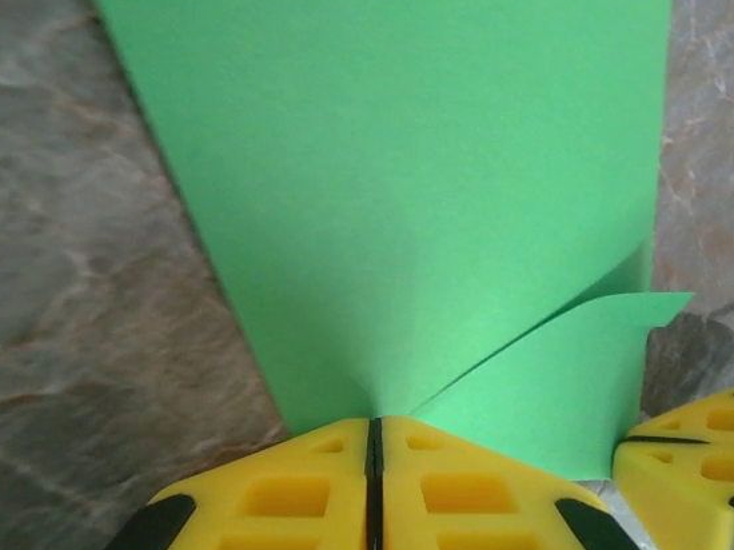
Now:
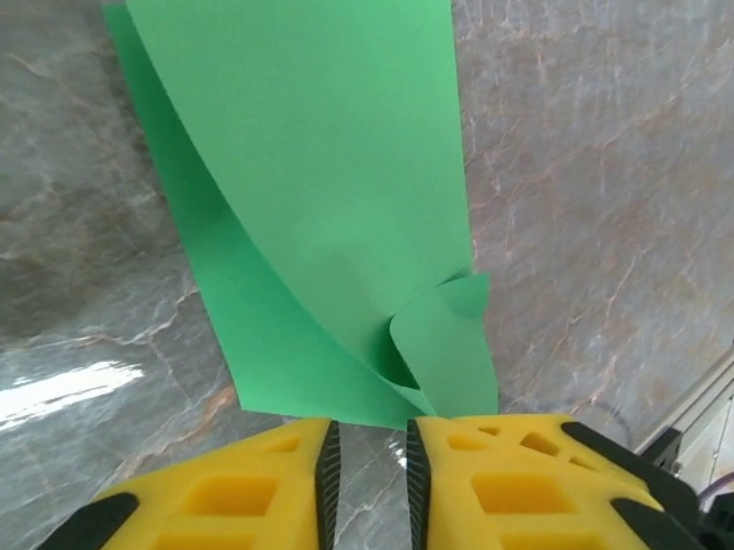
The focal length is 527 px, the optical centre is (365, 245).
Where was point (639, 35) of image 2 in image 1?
out of view
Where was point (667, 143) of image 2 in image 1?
out of view
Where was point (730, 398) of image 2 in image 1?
out of view
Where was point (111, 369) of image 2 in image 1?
hidden
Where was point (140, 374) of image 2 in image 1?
hidden
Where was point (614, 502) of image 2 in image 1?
on the gripper
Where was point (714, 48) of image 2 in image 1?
out of view
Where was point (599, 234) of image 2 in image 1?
out of view
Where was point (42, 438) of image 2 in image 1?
out of view
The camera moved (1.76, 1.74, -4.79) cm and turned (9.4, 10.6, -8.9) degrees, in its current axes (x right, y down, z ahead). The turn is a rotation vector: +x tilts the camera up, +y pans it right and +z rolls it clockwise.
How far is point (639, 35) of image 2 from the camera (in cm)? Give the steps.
Same point in image 1: out of view, so can't triangulate
Depth ≈ 24.5 cm
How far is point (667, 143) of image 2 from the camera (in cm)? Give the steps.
Same point in image 1: out of view, so can't triangulate
Depth ≈ 29.9 cm
